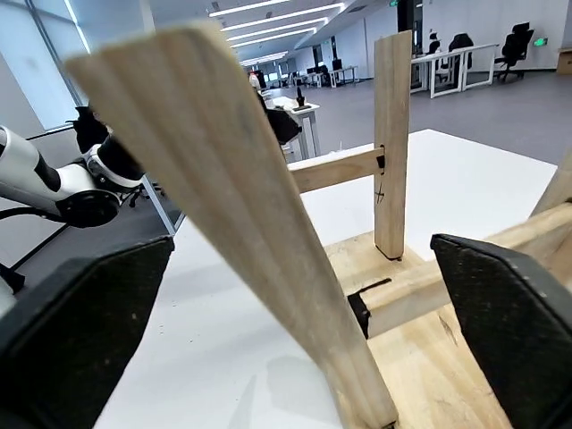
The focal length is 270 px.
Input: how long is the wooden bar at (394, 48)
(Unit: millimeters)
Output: 225 millimeters
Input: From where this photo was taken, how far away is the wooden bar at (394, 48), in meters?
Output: 0.225 meters
